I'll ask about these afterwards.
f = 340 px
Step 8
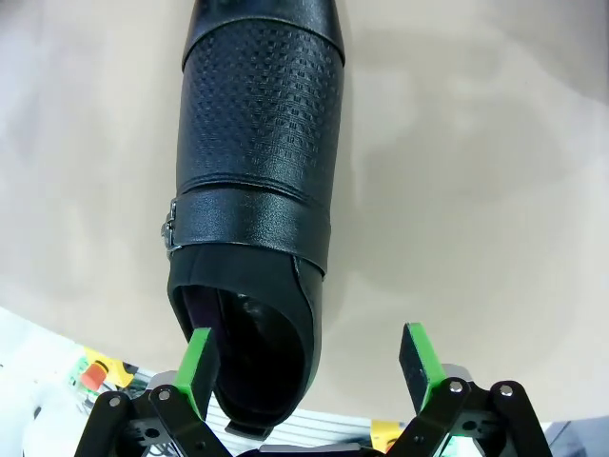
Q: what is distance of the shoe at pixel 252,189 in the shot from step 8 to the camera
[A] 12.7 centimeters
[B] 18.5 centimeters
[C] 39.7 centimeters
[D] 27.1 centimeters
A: [A]
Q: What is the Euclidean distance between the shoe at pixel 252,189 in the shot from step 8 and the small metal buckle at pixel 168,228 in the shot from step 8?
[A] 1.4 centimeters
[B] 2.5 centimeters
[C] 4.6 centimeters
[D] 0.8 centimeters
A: [C]
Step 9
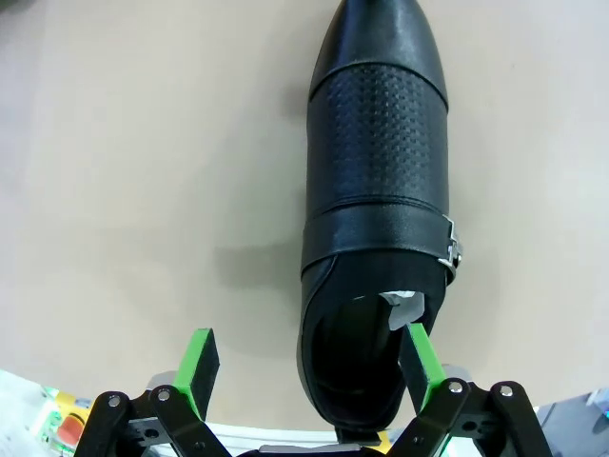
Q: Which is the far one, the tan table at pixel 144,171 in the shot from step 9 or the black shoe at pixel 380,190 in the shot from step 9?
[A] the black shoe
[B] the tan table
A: [B]
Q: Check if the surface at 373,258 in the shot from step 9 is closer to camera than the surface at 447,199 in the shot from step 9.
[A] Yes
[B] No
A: [A]
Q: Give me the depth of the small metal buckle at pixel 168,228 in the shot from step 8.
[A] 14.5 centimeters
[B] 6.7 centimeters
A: [A]
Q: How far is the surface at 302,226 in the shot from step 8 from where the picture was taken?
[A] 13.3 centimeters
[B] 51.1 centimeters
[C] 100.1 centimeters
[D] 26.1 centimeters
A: [A]
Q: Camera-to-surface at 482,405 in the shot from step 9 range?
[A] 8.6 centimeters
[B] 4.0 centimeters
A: [A]
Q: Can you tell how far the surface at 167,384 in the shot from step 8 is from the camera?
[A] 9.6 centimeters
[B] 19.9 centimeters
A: [A]
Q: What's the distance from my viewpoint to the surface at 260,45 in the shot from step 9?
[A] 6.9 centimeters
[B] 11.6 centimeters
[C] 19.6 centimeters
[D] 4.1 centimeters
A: [C]
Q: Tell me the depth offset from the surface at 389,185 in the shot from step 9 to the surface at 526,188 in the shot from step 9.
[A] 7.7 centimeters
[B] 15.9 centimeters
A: [A]
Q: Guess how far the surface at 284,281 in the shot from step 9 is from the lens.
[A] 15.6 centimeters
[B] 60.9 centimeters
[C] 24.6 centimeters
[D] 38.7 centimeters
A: [C]
